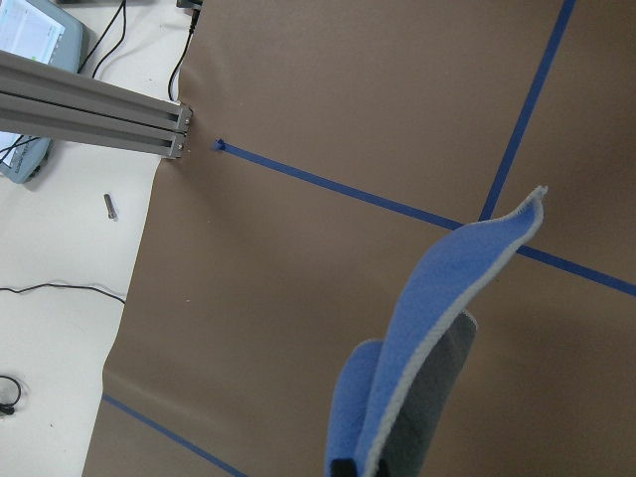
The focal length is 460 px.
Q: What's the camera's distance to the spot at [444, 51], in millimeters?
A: 482mm
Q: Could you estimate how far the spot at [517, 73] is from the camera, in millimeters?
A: 461mm
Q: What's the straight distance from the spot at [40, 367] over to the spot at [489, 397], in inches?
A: 31.1in
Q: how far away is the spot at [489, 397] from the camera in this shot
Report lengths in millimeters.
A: 492mm
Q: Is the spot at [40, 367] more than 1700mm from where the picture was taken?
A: no
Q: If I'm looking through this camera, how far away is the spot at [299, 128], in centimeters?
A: 53.9cm
